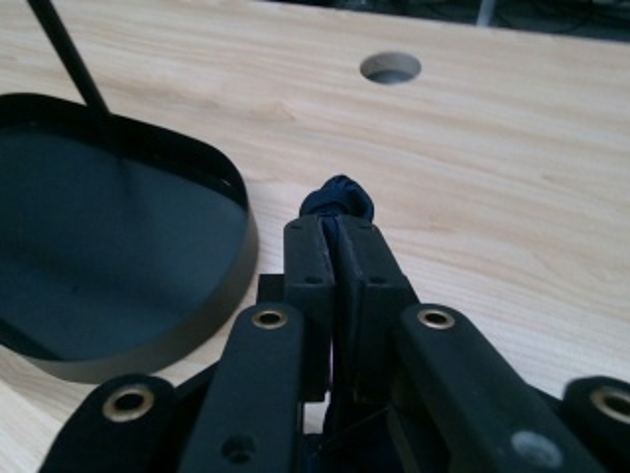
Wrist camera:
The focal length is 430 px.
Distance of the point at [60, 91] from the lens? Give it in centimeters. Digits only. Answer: 37.8
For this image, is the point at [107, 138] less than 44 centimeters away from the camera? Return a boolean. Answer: true
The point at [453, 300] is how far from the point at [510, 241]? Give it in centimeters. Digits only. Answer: 5.2
